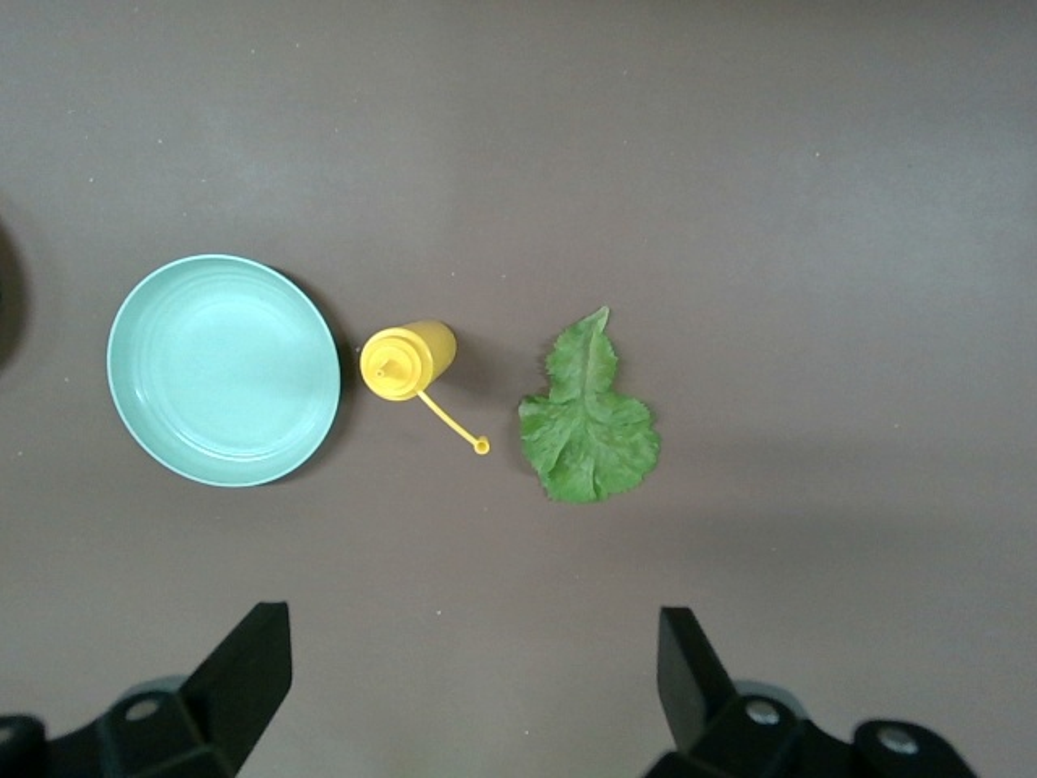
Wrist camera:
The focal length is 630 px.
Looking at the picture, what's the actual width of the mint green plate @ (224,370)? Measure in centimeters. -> 19.9
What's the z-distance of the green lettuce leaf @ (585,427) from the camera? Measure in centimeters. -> 54.5
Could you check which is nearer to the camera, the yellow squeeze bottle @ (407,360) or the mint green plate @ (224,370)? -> yellow squeeze bottle
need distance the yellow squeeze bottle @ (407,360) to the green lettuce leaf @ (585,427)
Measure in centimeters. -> 20.2
